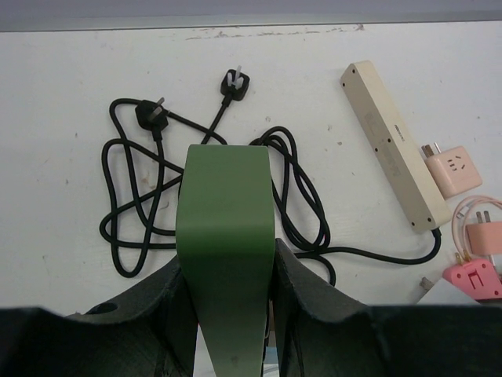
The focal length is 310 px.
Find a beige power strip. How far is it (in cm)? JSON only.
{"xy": [424, 206], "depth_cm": 38.3}
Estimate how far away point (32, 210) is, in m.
0.35
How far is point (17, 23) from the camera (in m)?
0.42
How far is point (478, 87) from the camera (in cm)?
50.2
